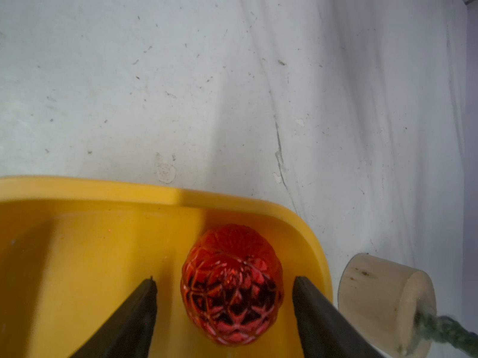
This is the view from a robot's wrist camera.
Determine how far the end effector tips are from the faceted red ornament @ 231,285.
4 millimeters.

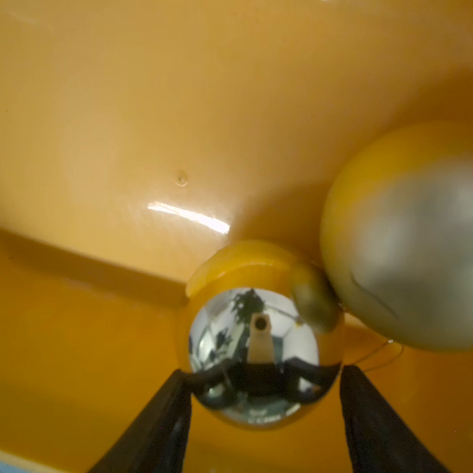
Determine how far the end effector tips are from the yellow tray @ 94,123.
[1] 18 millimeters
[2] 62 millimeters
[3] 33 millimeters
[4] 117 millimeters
4

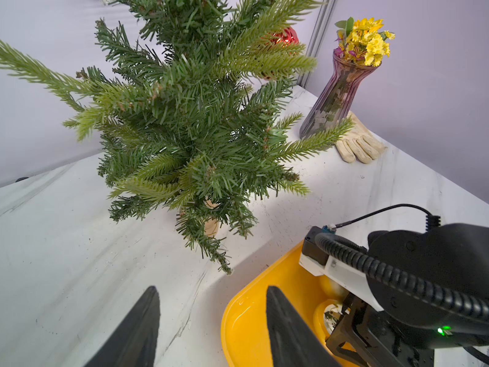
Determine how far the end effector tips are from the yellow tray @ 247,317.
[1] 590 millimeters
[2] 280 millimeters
2

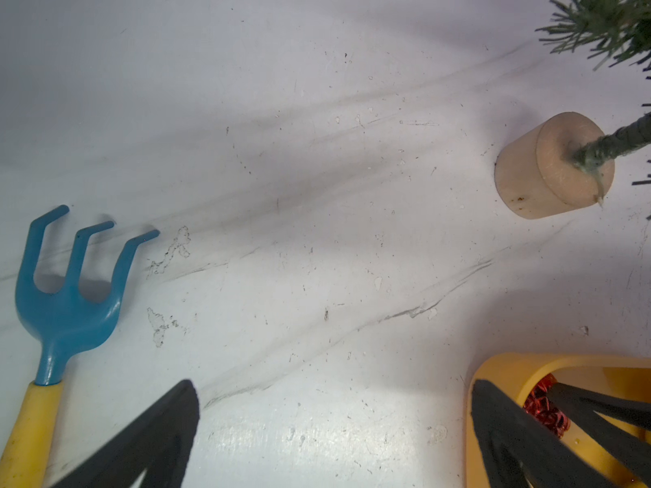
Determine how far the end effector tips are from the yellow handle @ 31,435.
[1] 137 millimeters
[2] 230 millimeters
2

